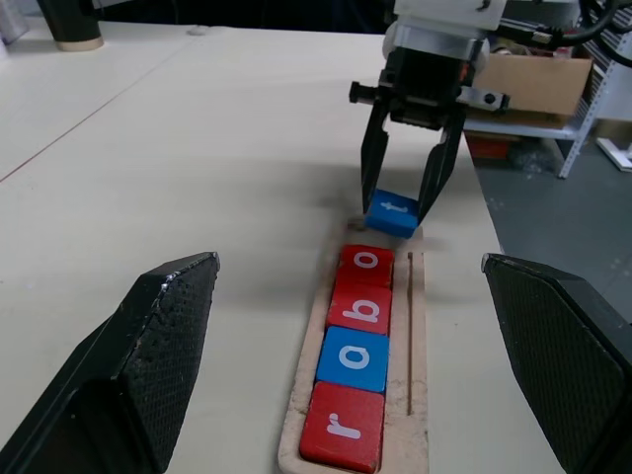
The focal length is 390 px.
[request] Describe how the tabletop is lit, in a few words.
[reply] Brightly lit, with soft shadows
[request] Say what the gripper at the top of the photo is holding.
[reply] A blue block with a white arrow
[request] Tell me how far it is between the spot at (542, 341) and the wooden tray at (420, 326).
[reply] 0.136 meters
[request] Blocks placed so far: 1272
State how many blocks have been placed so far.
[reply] So far, 1272 blocks have been placed.
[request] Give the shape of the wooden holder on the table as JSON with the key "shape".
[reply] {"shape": "long rectangle with rounded corners"}
